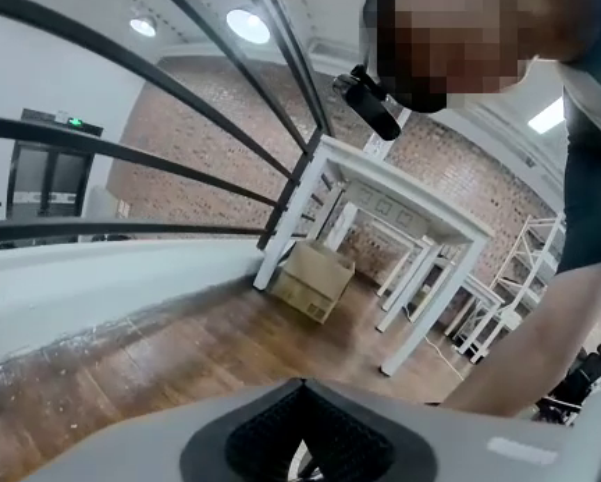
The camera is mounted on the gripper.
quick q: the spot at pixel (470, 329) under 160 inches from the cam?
Yes.

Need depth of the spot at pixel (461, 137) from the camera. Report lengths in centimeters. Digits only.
223.4

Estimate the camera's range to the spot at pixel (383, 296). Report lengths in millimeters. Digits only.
2356

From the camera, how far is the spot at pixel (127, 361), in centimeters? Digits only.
33.7

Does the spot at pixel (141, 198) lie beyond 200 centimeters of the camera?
Yes.

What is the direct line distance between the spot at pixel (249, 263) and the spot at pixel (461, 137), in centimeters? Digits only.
295.6

